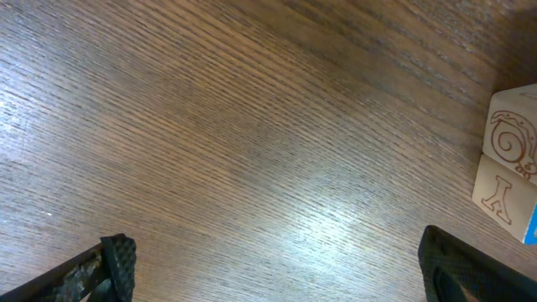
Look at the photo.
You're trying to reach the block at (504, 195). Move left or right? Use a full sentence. With respect to the fingers, the block at (504, 195) is located on the right.
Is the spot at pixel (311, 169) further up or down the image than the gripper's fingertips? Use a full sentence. In the image, the spot at pixel (311, 169) appears further up.
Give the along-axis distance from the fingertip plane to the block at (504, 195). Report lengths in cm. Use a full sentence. Along where the gripper points, the separation between its tips and the block at (504, 195) is 2.8 centimetres.
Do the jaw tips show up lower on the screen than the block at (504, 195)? Yes.
